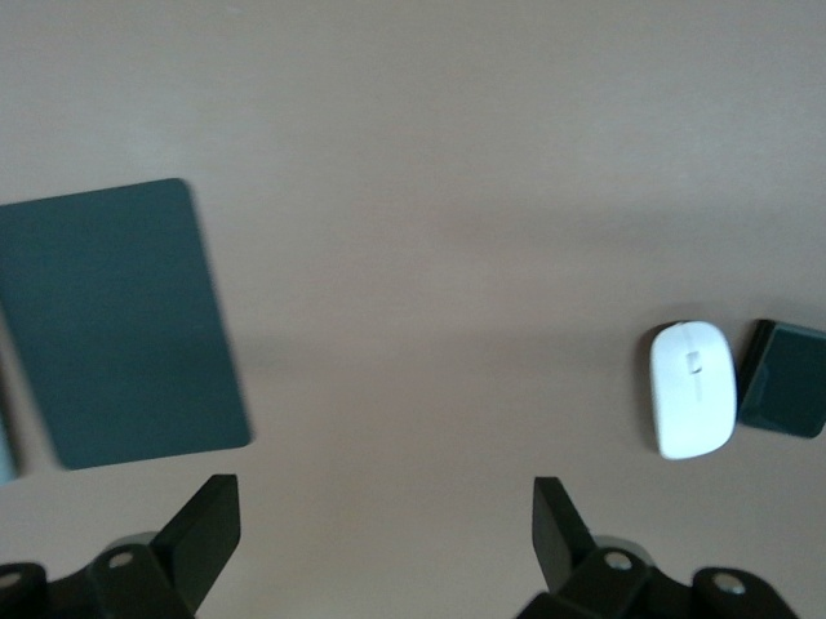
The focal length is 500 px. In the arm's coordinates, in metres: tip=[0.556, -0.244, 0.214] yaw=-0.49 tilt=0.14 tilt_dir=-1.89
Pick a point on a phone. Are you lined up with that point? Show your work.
Phone: at (784, 395)
Spot straight below the gripper: (396, 334)
Offset right in the image ~ 0.300 m
Offset up in the image ~ -0.055 m
Image right, in the arm's axes = (cos(yaw), sin(yaw)) = (cos(-0.49), sin(-0.49)) = (0.882, -0.471)
Image up, in the arm's axes = (-sin(yaw), cos(yaw)) = (0.471, 0.882)
Move = offset right * image right + offset up * image up = 0.300 * (0.882, -0.471) + (-0.055) * (0.471, 0.882) = (0.239, -0.190) m
New position = tip + move = (0.556, -0.244) + (0.239, -0.190) = (0.795, -0.434) m
Distance to move = sqrt(0.239**2 + (-0.190)**2) = 0.305 m
Lined up (within 0.02 m)? 0.305 >= 0.02, so no
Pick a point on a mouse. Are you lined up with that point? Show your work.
Mouse: at (692, 387)
Spot straight below the gripper: (396, 334)
Offset right in the image ~ 0.219 m
Offset up in the image ~ -0.041 m
Image right, in the arm's axes = (cos(yaw), sin(yaw)) = (cos(-0.49), sin(-0.49)) = (0.882, -0.471)
Image up, in the arm's axes = (-sin(yaw), cos(yaw)) = (0.471, 0.882)
Move = offset right * image right + offset up * image up = 0.219 * (0.882, -0.471) + (-0.041) * (0.471, 0.882) = (0.174, -0.139) m
New position = tip + move = (0.556, -0.244) + (0.174, -0.139) = (0.730, -0.383) m
Distance to move = sqrt(0.174**2 + (-0.139)**2) = 0.223 m
Lined up (within 0.02 m)? 0.223 >= 0.02, so no
